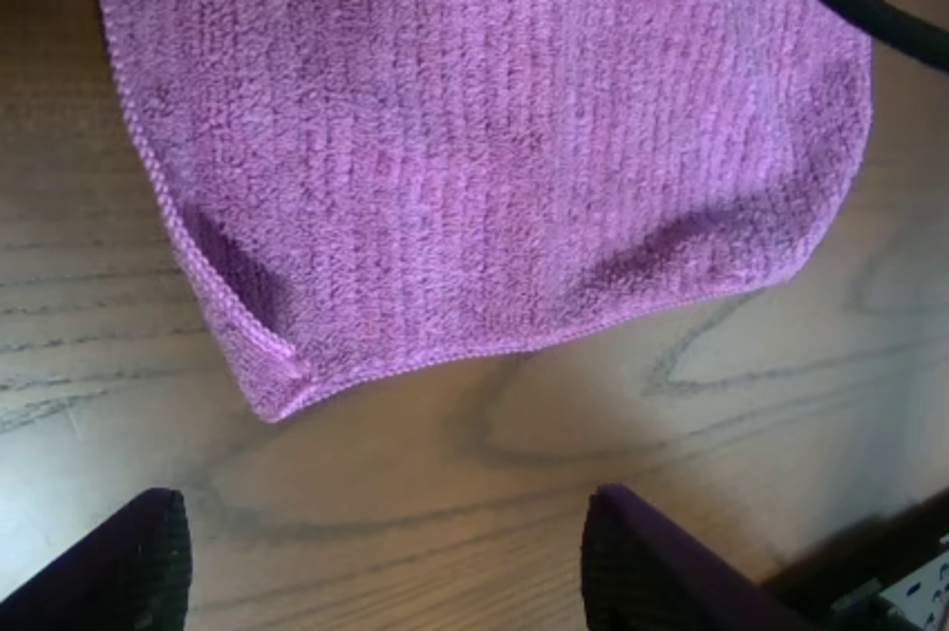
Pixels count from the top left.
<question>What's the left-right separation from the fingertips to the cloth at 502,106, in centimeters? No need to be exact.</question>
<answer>About 4 cm to the right.</answer>
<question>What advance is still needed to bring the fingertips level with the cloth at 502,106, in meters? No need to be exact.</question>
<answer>0.14 m ahead.</answer>
